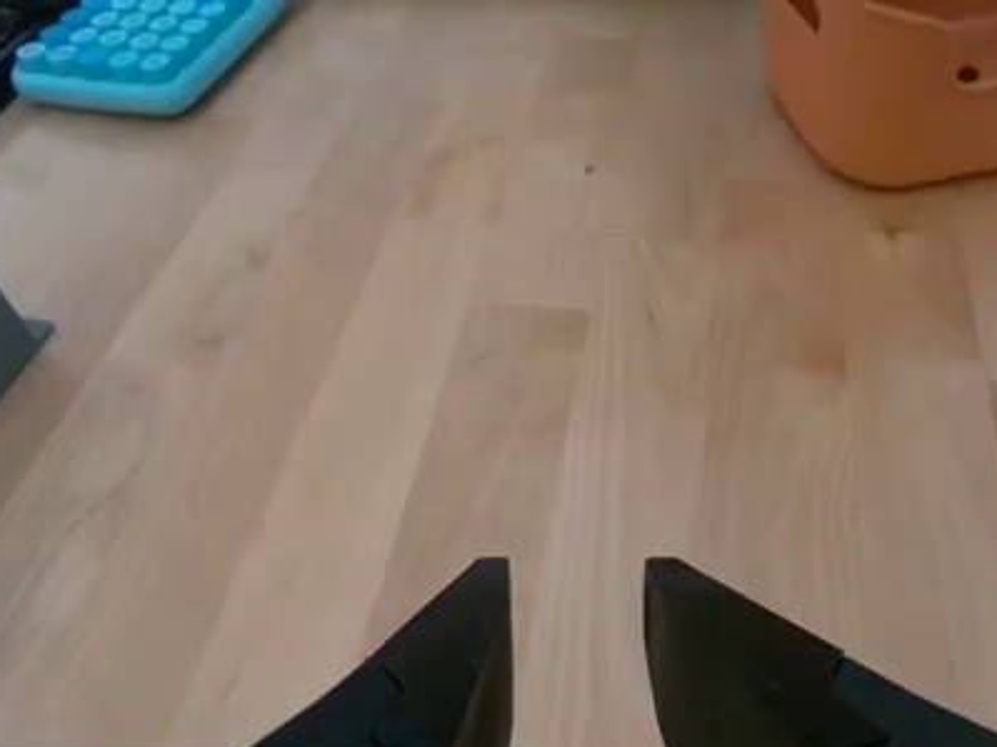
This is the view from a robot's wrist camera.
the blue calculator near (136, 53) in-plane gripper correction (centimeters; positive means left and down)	+20.6, -11.0
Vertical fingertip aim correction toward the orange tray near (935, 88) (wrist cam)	up
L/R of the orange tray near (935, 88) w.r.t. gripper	right
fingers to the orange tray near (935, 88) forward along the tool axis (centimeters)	22.5
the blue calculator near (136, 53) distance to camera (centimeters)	41.6
